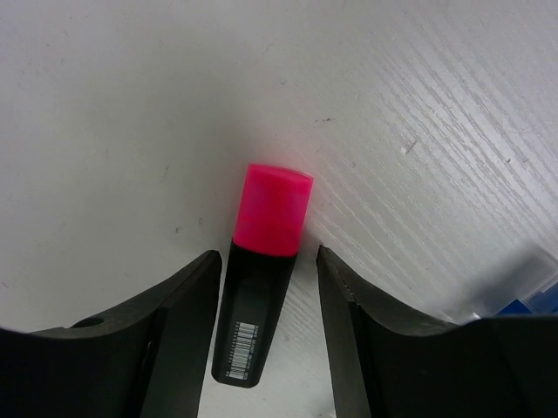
**Range to the spot at pixel column 336, row 374 in millimeters? Roughly is fine. Just the number.**
100

**Range to the spot at pixel column 287, row 359 in millimeters? Roughly is fine. Just the number.**
169

**Range to the pink-capped marker located at column 261, row 287 in millimeters? Roughly is fine. Just the number.**
141

**Range to the white table located at column 131, row 104 in millimeters? Roughly is fine. Just the number.**
139

**Range to the spot at pixel column 406, row 240 in millimeters? Roughly is fine. Just the number.**
146

